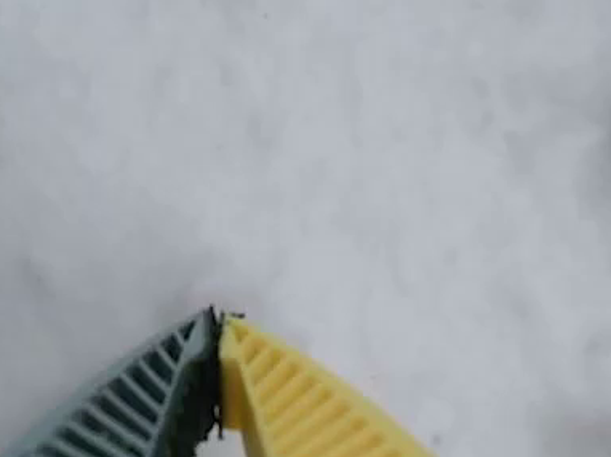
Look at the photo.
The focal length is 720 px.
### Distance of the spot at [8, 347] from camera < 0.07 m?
no

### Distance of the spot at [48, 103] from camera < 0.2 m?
yes

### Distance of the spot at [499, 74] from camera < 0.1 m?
no

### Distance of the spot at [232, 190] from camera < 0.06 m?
no

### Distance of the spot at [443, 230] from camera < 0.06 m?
no

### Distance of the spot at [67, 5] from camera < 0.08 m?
no

